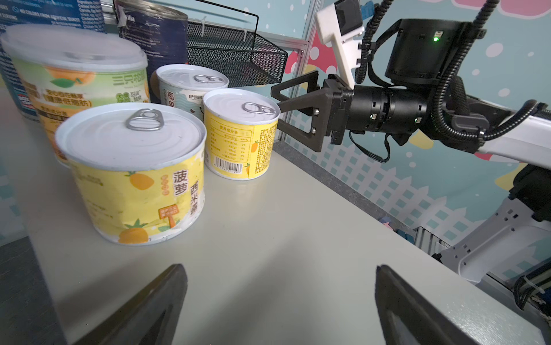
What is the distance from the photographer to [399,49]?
0.223m

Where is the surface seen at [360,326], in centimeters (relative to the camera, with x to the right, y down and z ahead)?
(5.1, 9.5, 12.2)

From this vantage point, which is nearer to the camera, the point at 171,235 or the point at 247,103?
the point at 171,235

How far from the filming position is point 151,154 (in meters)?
0.108

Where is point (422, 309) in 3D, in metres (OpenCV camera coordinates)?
(0.049, 0.046, 0.066)

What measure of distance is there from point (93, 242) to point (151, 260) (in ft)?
0.125

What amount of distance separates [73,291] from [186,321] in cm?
6.2

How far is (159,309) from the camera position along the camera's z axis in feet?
0.254

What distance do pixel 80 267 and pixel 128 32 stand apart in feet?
0.733

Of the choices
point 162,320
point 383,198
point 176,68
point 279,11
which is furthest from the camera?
point 383,198

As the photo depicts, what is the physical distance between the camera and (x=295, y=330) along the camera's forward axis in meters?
0.111

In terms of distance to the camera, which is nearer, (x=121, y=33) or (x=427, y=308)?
(x=427, y=308)

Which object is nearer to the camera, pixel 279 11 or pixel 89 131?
pixel 89 131

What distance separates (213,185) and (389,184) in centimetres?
80.0

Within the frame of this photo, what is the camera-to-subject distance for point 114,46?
151 millimetres

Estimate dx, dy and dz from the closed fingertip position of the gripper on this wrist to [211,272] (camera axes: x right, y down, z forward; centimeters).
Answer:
(-4.4, 1.4, 3.1)

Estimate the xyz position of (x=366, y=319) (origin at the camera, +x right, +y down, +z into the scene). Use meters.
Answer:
(0.057, 0.094, 0.126)

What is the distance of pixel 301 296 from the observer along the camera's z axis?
127 mm

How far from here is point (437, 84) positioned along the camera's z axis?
221 mm

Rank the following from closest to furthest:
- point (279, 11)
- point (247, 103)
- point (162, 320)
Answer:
point (162, 320) → point (247, 103) → point (279, 11)

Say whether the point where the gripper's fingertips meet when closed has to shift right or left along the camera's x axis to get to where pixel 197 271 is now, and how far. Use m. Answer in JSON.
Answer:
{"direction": "left", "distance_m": 0.052}

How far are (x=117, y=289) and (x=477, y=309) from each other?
0.253 m

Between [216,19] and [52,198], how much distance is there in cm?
55.8

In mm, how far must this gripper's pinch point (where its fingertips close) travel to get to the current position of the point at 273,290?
40

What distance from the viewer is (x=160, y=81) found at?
195 mm

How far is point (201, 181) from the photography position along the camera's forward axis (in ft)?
0.466

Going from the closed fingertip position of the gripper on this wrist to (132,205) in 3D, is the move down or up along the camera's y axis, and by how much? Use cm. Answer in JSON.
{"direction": "up", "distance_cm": 3.0}
